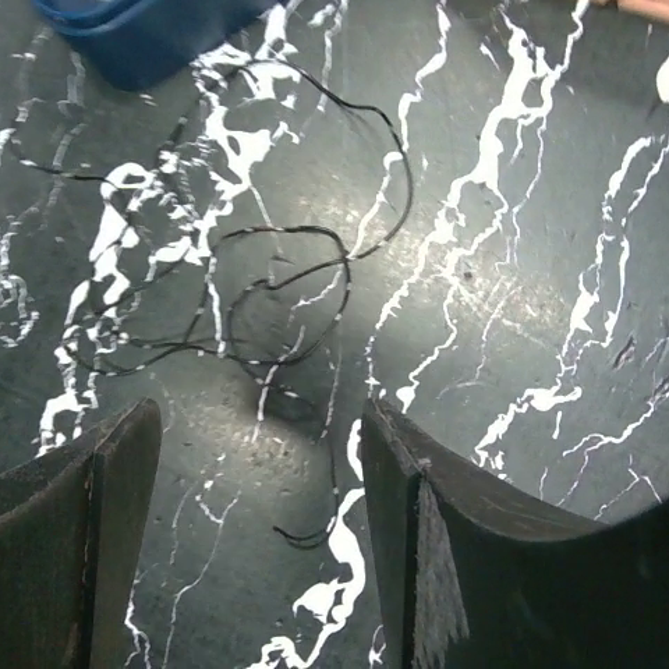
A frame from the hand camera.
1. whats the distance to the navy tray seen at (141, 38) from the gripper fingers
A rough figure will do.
151 mm
